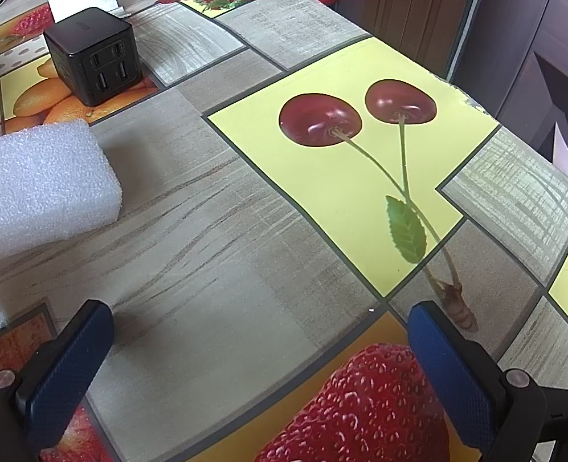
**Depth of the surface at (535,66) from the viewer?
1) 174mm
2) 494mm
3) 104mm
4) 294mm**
4

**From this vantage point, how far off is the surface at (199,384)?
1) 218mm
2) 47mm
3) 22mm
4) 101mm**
4

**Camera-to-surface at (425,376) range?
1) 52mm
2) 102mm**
2

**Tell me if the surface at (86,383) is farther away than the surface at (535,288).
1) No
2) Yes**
1

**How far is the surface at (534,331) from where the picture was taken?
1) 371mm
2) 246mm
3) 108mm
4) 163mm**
3

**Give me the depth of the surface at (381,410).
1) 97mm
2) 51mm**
1

